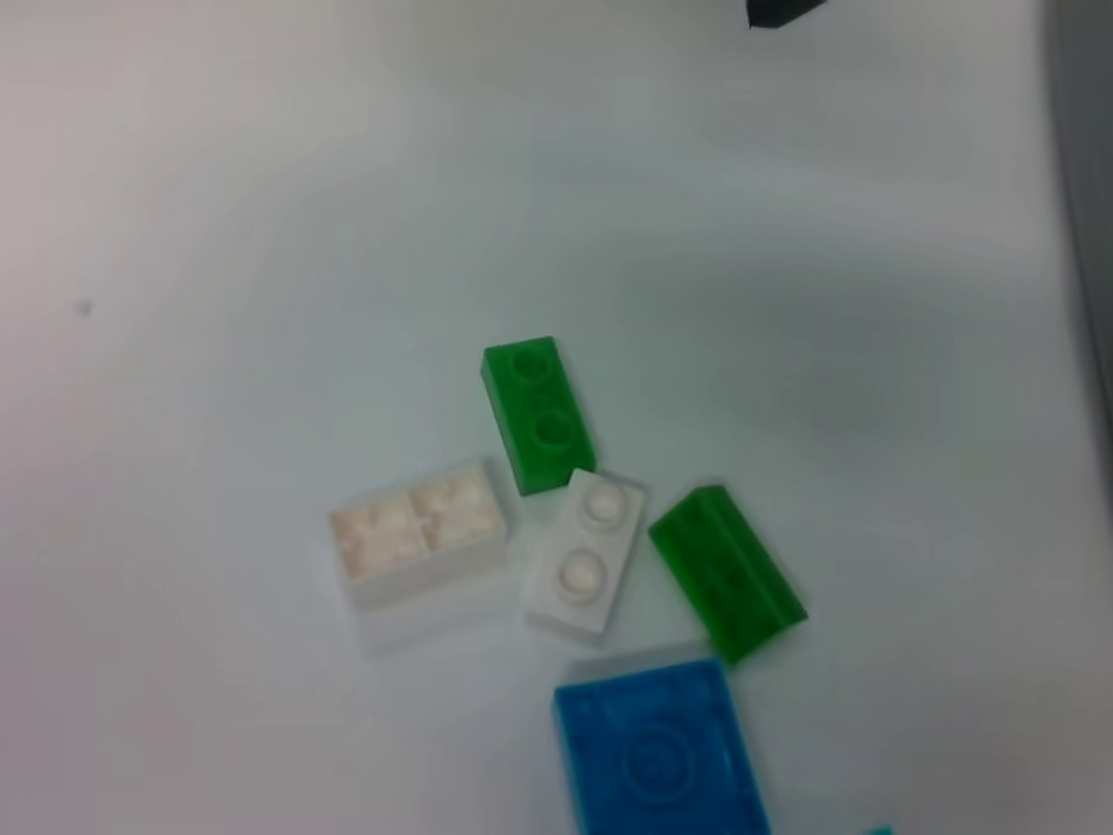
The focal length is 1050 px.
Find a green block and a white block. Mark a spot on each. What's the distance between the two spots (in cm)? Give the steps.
Green block: at (543, 427), depth ≈ 21.9 cm
White block: at (423, 534), depth ≈ 20.9 cm
Offset in the image plane ≈ 3.2 cm
Depth offset = 21.9 - 20.9 = 1.0 cm
Straight-line distance = sqrt(offset in the image plane^2 + depth offset^2) = sqrt(3.2^2 + 1.0^2) = 3.4 cm
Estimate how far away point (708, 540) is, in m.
0.209
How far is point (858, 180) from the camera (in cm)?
26.6
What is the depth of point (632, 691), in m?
0.196
